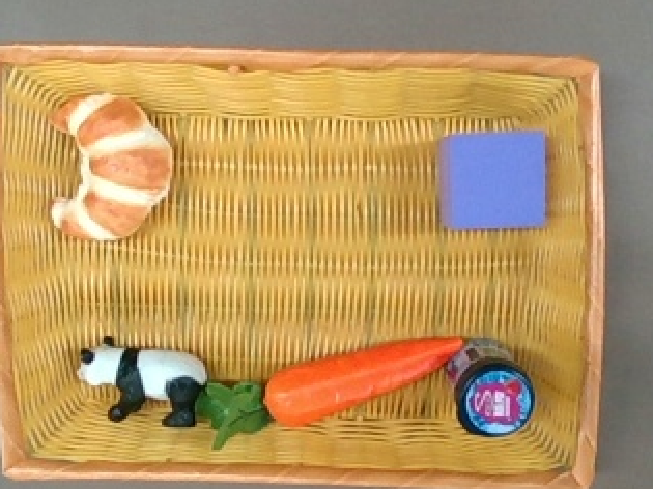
The spot at column 508, row 384 is how far from the camera? 49.2 cm.
Depth of the spot at column 5, row 400 from the viewer? 53.4 cm.
How far is the spot at column 448, row 461 from the spot at column 508, row 384? 8.3 cm.
Distance between the spot at column 423, row 297 and the spot at column 7, row 46 please 32.2 cm.
Calculate the distance from the spot at column 299, row 349 to the spot at column 403, row 21. 24.4 cm.
I'd like the distance from the camera to the spot at column 423, row 297. 57.5 cm.
is the spot at column 448, row 461 further away than 100 cm from cam
Write 1 for yes and 0 for no. 0
